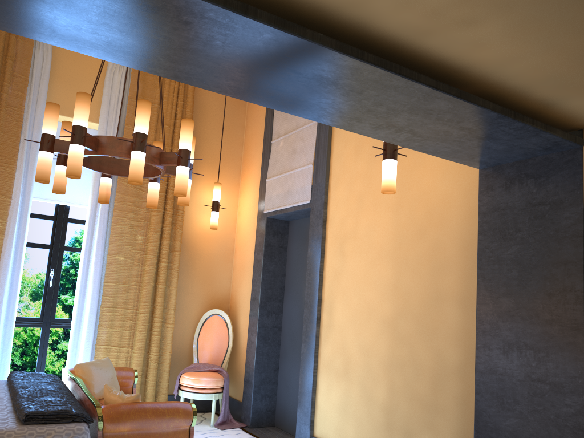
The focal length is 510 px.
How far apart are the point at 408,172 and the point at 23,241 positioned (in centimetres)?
362

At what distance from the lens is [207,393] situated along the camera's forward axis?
5007 mm

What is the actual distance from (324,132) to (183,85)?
6.50ft

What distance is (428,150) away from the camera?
2.57 metres

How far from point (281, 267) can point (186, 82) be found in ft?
11.9

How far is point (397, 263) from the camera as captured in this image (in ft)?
11.9

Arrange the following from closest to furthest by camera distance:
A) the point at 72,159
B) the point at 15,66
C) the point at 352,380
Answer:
the point at 72,159, the point at 352,380, the point at 15,66

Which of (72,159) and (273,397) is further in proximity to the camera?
(273,397)

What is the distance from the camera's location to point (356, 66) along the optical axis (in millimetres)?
1724

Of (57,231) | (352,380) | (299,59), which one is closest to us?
(299,59)

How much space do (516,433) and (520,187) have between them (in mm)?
1216

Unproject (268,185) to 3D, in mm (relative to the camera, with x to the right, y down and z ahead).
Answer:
(-247, -476, 5399)

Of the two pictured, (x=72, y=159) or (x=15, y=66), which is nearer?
(x=72, y=159)

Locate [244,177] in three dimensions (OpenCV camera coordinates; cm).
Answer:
(-57, -63, 609)

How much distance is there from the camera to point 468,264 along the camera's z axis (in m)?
3.10

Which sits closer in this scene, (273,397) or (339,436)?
(339,436)

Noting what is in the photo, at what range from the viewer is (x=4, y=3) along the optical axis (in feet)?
4.89

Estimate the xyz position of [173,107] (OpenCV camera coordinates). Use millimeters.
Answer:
(-1312, -1347, 5579)

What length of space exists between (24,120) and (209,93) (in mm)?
2049

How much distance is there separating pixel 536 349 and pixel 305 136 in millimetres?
3071

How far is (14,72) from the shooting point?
4814mm

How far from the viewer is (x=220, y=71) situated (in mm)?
1838

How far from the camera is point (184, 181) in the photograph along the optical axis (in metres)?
3.40
